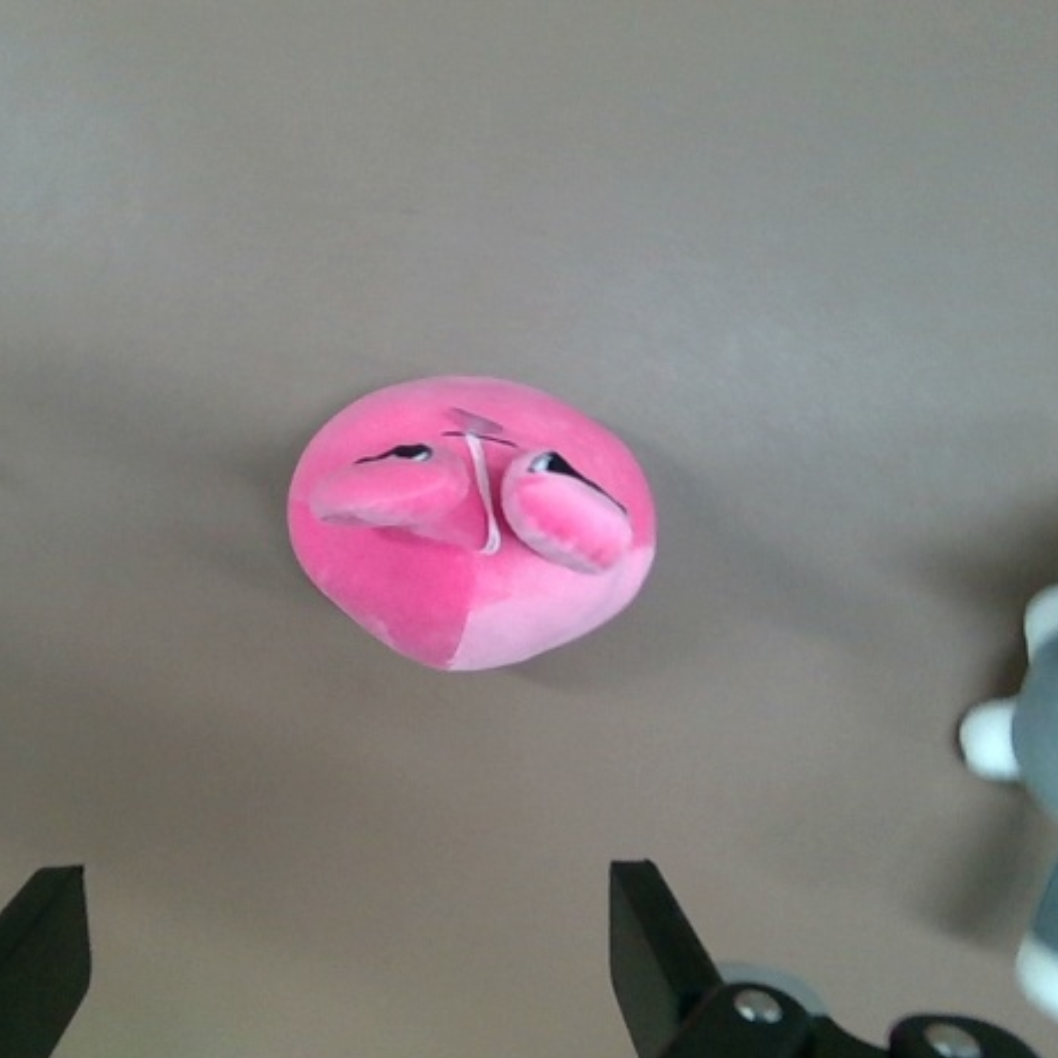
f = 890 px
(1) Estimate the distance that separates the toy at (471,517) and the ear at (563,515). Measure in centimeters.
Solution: 4.8 centimeters
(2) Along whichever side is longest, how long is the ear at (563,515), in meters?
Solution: 0.057 meters
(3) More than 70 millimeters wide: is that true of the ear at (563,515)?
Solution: No
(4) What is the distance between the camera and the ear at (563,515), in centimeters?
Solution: 34.2 centimeters
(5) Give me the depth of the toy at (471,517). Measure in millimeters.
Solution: 377 millimeters
